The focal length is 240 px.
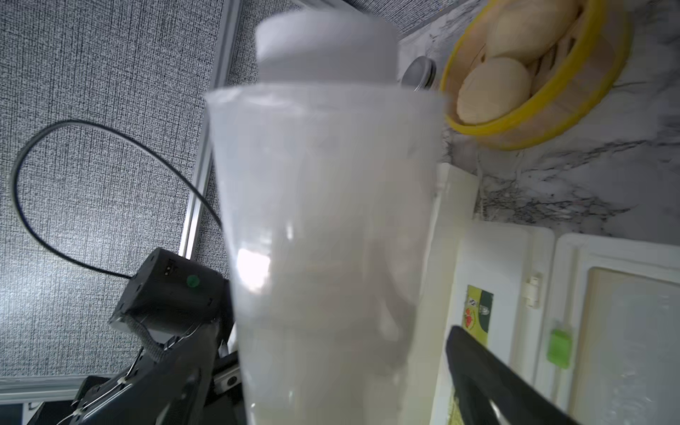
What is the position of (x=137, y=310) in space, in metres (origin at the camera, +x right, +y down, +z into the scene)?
(-0.139, 0.069, 0.170)

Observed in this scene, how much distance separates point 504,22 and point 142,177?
706 mm

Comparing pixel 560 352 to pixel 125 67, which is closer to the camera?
pixel 560 352

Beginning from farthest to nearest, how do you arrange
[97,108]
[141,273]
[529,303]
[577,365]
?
[97,108] > [529,303] > [141,273] > [577,365]

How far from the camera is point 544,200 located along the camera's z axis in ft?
0.852

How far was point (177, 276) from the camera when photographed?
0.618 feet

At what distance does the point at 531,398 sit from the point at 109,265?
78.3cm

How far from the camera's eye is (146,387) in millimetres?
62

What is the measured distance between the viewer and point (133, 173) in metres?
0.545

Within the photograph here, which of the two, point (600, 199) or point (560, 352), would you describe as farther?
point (600, 199)

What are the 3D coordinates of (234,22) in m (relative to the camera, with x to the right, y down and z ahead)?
(-0.230, -0.407, 0.560)

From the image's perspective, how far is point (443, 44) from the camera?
1.490ft

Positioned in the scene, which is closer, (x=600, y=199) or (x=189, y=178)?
(x=600, y=199)

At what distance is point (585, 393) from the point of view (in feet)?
0.503

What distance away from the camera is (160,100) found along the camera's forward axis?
1.777ft

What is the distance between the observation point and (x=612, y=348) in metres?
0.147

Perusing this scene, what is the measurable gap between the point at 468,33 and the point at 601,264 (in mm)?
294

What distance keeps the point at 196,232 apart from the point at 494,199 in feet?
2.076

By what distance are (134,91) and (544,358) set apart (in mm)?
763

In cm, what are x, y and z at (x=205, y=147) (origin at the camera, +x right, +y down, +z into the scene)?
(-31.5, -14.0, 59.1)

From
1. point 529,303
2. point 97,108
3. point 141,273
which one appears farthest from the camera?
point 97,108

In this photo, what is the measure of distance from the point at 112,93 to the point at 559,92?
2.462 feet

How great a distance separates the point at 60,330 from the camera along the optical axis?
57.2cm
